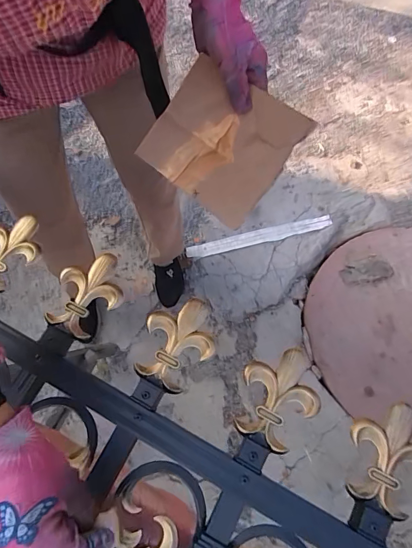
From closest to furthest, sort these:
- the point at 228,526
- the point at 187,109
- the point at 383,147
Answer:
1. the point at 228,526
2. the point at 187,109
3. the point at 383,147

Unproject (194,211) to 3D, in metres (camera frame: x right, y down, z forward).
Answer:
(-0.037, -0.200, 1.176)

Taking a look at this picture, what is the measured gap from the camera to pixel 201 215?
3.861 feet

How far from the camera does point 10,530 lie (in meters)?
0.257

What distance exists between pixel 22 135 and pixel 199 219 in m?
0.660

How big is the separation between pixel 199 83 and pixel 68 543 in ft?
1.467

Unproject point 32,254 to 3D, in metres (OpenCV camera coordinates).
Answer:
(-0.232, -0.026, 0.490)

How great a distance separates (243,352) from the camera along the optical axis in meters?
1.050

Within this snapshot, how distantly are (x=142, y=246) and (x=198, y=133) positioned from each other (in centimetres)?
76.0

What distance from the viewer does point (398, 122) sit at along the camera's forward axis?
52.25 inches

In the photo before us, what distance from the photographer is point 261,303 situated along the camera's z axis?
43.03 inches

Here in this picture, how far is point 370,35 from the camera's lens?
1462 mm

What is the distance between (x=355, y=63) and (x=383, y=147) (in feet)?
1.326

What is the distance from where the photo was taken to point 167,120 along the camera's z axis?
16.70 inches

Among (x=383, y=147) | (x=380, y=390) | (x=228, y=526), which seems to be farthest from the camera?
(x=383, y=147)

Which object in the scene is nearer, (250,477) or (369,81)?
(250,477)

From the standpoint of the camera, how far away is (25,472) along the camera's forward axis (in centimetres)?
27.5

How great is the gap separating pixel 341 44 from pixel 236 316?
1.189 metres

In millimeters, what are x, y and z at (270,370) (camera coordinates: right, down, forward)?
(77, 115, 433)

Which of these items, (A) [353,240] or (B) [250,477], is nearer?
(B) [250,477]

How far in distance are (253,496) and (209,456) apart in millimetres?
59

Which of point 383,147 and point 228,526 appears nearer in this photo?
point 228,526

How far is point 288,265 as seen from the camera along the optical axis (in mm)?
1131
